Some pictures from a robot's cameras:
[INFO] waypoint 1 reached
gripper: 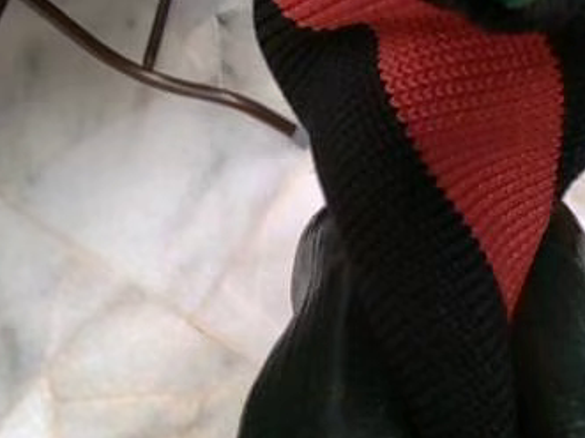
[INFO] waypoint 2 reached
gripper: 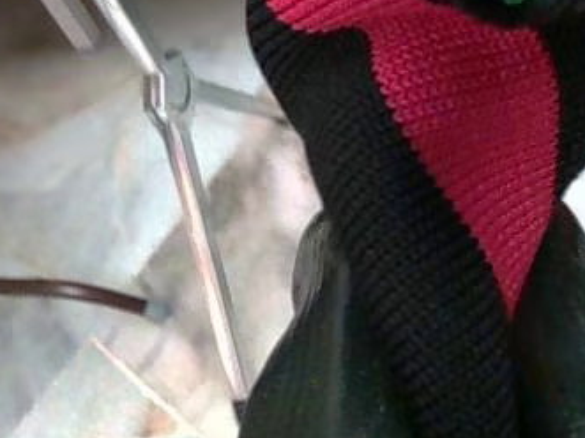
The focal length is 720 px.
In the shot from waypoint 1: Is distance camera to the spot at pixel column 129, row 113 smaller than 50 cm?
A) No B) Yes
A
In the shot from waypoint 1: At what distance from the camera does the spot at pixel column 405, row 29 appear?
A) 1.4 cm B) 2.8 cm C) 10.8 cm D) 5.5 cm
D
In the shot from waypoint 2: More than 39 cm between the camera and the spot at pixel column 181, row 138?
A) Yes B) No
A
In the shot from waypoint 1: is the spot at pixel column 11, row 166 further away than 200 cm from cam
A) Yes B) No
B
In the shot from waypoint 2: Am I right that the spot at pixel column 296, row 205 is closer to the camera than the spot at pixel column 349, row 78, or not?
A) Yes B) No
B
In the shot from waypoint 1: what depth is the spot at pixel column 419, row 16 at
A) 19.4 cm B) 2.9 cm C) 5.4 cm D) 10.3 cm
C
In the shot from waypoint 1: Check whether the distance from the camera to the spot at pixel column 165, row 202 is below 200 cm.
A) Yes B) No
A
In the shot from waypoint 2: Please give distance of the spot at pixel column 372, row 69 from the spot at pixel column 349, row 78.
0.3 cm
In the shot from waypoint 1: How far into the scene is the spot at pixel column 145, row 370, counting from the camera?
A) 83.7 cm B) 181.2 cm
A
